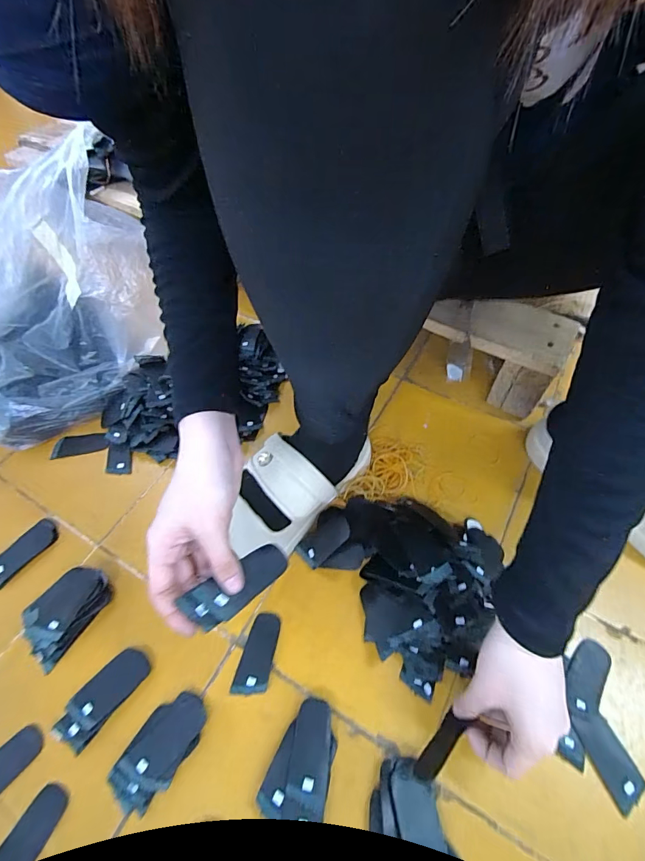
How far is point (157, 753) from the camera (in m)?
0.35
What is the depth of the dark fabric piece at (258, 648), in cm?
40.4
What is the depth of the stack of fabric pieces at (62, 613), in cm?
42.3
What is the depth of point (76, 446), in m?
0.55
